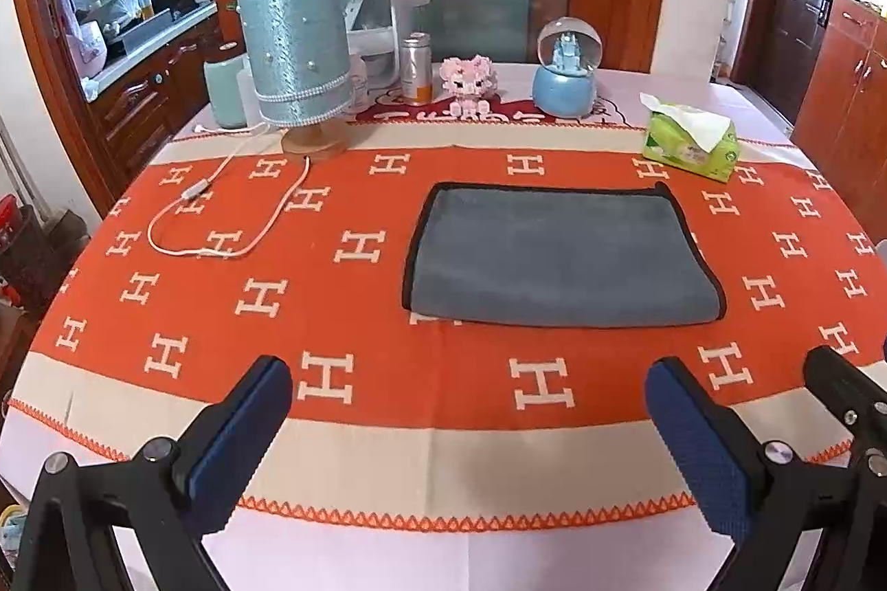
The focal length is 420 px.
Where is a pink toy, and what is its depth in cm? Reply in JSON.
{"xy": [468, 80], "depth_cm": 60.0}
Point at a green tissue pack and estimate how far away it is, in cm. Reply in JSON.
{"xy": [670, 145], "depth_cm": 51.1}
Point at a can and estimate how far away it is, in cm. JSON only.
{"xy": [418, 45], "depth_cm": 59.4}
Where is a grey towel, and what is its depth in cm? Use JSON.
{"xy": [525, 256], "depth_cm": 40.2}
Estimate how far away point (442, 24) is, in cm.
80.1
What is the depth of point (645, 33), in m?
0.74
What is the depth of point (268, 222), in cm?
45.2
